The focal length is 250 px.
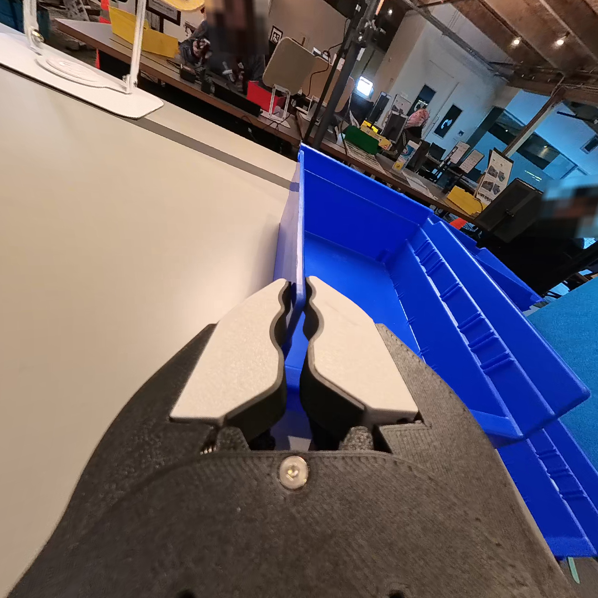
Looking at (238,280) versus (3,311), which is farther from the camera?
(238,280)

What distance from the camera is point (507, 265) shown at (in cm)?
164.1

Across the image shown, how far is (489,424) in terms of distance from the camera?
16.5cm

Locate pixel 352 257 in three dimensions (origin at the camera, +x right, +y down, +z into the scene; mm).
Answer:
(79, -61, 370)

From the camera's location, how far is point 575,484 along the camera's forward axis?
0.748 feet

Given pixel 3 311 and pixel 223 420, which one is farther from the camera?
pixel 3 311

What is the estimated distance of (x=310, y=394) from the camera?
3.05 inches

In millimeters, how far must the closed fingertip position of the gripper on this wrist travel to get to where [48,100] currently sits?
448

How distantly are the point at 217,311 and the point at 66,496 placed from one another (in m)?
0.132

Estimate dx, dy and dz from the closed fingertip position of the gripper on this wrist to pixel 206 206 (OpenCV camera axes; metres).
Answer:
(-0.116, -0.107, 0.170)

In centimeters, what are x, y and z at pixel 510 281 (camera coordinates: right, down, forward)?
(37.8, -3.1, 44.9)

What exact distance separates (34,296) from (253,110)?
5.500 ft

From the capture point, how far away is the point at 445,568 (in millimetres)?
39

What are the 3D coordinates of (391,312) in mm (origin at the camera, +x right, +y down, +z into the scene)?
(115, 17, 312)

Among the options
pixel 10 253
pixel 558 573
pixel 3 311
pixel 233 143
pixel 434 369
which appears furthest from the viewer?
pixel 233 143

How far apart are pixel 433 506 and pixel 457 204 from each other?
257.7 centimetres

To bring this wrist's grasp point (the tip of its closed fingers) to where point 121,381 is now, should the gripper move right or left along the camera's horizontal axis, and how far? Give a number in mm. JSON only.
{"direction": "left", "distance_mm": 105}

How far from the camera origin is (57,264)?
183 millimetres

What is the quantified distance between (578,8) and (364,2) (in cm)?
580.5

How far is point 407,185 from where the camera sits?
1.758 m

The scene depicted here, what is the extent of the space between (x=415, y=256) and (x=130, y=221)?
34.0 centimetres

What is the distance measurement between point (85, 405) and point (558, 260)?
2136 millimetres

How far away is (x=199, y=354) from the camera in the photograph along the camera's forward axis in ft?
0.268

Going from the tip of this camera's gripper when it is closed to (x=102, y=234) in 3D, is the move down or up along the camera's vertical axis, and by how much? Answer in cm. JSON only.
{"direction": "up", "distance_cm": 4.7}

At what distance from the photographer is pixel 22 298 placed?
15.8 centimetres

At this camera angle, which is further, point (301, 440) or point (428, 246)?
point (428, 246)

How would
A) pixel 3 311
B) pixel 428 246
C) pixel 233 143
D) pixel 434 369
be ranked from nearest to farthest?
pixel 3 311
pixel 434 369
pixel 428 246
pixel 233 143
